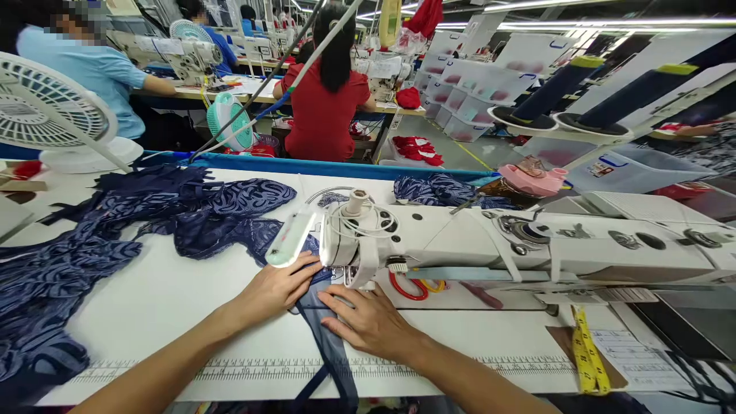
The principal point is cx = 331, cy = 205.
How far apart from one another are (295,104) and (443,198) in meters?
0.843

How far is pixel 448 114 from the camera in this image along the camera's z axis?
280.2cm

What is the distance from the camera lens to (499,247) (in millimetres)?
176

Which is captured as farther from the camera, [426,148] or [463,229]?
[426,148]

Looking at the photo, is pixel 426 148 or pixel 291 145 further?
pixel 426 148

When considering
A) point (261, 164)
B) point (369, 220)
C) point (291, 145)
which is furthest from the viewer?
point (291, 145)

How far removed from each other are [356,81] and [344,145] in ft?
1.124

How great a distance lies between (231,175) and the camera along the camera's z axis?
501mm

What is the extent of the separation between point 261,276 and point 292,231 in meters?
0.187

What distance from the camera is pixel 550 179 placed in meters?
0.386

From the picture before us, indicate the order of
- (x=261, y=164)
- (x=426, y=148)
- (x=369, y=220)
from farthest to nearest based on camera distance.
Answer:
(x=426, y=148) → (x=261, y=164) → (x=369, y=220)

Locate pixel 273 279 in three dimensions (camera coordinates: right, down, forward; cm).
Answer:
(-8.9, 15.1, 28.0)

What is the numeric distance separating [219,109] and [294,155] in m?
0.405

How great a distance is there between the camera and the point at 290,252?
0.519ft

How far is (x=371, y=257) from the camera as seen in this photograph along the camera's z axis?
0.125m

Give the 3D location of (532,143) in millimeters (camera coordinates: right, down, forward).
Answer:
(2176, -892, 1949)

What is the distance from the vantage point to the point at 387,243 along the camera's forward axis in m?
0.166

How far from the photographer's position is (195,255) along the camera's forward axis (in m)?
0.313

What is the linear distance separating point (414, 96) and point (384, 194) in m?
1.029

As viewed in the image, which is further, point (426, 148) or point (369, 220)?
point (426, 148)

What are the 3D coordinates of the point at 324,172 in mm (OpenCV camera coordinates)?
(-23, -154, 627)

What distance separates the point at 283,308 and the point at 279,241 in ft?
0.636

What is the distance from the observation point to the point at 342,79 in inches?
29.80
